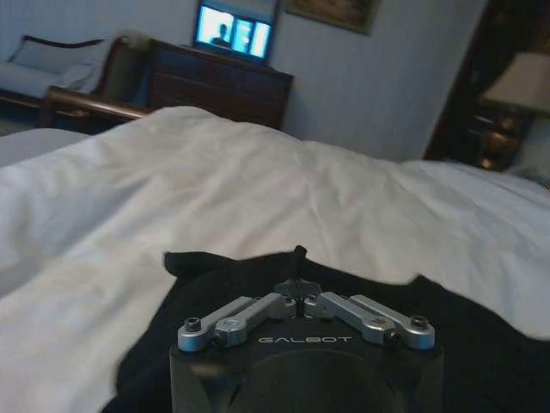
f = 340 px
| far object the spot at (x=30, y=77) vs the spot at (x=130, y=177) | The spot at (x=30, y=77) |
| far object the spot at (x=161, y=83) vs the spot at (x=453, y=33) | The spot at (x=453, y=33) |
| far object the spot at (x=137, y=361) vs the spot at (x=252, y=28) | The spot at (x=252, y=28) |
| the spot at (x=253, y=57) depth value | 3.09 meters |
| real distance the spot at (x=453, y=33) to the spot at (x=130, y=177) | 3.59 meters |
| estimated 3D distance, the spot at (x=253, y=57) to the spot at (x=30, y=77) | 1.77 meters |
